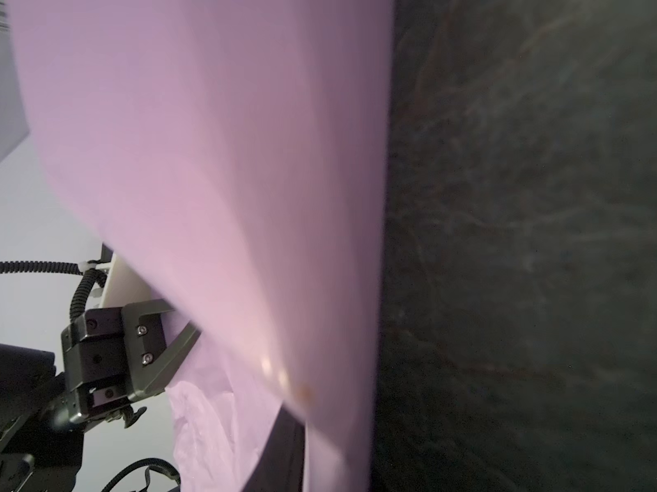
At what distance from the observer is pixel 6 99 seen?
48.1 cm

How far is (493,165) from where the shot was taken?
5.7 cm

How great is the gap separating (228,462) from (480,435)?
0.156 meters

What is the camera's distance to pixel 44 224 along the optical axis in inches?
20.49

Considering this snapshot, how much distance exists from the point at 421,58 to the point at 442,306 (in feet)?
0.184

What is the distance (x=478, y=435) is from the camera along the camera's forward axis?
0.220ft

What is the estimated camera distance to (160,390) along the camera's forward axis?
205 millimetres

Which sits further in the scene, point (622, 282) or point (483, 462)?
point (483, 462)

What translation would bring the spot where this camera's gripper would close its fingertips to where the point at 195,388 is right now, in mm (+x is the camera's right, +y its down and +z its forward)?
(-83, 41, 88)

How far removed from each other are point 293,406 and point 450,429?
0.134 ft

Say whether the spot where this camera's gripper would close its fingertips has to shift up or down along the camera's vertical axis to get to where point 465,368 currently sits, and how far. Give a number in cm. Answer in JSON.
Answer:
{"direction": "up", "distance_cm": 2.0}

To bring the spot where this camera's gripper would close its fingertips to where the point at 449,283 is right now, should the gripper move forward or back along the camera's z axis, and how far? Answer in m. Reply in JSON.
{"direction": "back", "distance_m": 0.027}

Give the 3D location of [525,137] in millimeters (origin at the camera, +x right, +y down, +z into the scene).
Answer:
(36, -19, 52)

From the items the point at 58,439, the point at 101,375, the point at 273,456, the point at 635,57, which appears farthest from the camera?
the point at 58,439

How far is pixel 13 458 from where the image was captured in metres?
0.222

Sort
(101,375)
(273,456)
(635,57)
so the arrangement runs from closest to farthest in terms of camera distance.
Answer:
(635,57) → (273,456) → (101,375)

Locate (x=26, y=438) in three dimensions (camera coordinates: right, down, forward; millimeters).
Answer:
(-252, 150, 223)

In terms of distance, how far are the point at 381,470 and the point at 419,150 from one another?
95 millimetres

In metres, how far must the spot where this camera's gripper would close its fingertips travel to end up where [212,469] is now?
0.140

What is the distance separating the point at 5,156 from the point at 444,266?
2.559ft

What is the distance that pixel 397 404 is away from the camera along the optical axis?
0.086 meters

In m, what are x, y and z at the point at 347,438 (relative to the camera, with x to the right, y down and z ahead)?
(0.004, 0.043, 0.068)

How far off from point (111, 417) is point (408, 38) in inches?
11.60

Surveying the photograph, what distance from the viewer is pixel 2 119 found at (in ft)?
1.575

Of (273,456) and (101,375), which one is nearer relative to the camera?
(273,456)

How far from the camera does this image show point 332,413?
77 mm

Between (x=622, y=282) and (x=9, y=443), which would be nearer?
(x=622, y=282)
